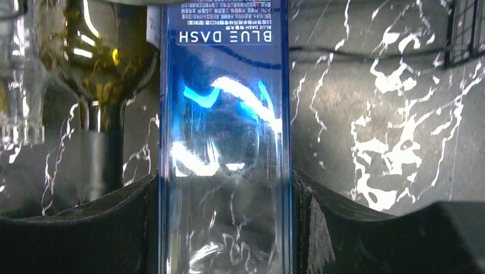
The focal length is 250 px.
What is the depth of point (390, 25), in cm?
16.7
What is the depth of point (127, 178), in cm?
23.6
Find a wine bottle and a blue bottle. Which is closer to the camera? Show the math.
Wine bottle: pixel (98, 54), depth: about 15.4 cm
Blue bottle: pixel (226, 165), depth: about 10.9 cm
Comparison: 10.9 < 15.4
Answer: blue bottle
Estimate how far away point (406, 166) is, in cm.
17.0
